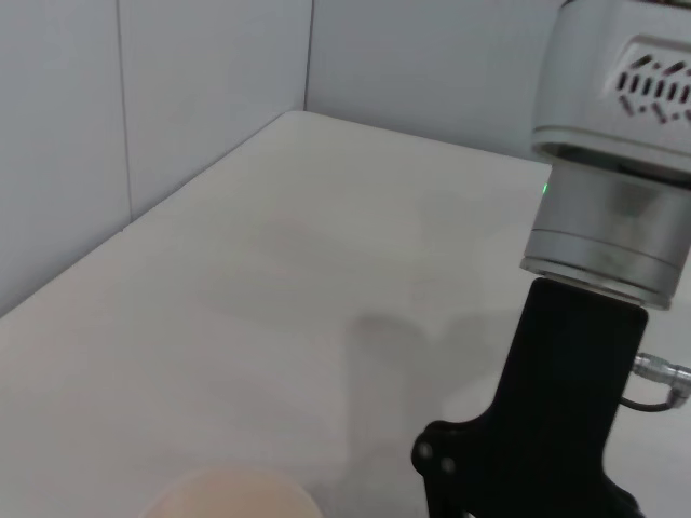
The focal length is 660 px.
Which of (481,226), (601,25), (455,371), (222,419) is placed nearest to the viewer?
(601,25)

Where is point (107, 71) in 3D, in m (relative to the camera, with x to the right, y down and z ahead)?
(-0.174, -0.144, 0.500)

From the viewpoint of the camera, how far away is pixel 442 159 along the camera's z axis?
80.3 centimetres

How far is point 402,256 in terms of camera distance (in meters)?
0.60

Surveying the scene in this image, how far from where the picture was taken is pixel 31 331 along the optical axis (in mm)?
451

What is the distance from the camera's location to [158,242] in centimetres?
56.6

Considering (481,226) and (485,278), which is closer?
(485,278)

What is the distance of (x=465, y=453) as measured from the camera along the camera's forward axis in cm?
26.2

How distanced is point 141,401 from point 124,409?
0.01 metres

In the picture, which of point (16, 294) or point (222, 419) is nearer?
point (222, 419)

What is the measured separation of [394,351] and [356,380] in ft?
0.15

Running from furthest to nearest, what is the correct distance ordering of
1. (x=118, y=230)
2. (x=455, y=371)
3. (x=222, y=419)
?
1. (x=118, y=230)
2. (x=455, y=371)
3. (x=222, y=419)

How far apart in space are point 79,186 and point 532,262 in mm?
376

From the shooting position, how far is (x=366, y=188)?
70.6 centimetres

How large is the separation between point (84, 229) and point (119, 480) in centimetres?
24.2

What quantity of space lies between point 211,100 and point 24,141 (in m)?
0.25

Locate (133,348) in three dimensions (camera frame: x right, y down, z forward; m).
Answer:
(-0.140, 0.058, 0.450)

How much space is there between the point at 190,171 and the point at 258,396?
0.32 meters

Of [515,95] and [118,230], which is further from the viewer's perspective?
[515,95]

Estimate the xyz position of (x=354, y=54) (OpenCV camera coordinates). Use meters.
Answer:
(0.021, -0.269, 0.851)

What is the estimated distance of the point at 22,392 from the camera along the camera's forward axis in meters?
0.40

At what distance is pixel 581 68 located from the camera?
23.3 cm

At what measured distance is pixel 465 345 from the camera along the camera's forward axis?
49.6 cm
